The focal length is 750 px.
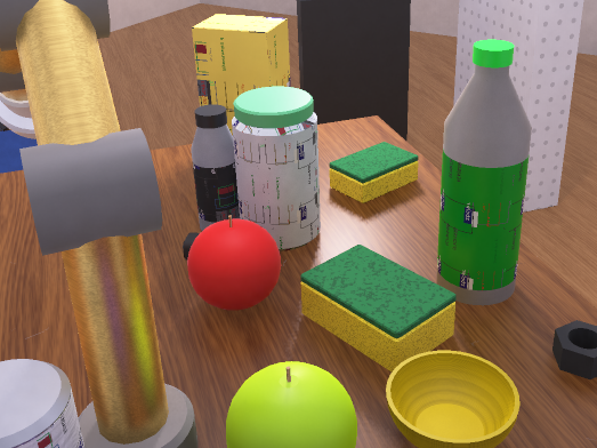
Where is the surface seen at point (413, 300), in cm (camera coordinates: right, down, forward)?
(8.8, 5.8, 57.5)

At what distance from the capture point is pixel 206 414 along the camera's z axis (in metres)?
0.536

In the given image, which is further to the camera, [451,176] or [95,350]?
[451,176]

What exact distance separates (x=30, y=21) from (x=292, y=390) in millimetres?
257

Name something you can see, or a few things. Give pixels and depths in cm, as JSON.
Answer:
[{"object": "bottle", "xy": [214, 167], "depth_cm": 71.4}, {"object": "sponge", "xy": [373, 172], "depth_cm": 79.2}, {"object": "nut", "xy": [580, 358], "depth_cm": 54.4}]

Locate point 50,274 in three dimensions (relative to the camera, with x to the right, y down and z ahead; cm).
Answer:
(-22.9, 4.6, 70.1)

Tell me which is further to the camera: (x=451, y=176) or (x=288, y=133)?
(x=288, y=133)

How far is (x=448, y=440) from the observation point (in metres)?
0.459

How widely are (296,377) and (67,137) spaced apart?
0.628 feet

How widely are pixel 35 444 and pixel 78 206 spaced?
0.114 meters

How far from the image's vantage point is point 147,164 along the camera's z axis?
0.389 metres

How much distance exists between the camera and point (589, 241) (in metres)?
2.218

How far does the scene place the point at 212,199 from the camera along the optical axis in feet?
2.398

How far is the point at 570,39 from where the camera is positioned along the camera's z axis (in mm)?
2130

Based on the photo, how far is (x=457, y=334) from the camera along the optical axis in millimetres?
600

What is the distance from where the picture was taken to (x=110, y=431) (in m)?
0.466

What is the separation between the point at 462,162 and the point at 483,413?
0.610 feet
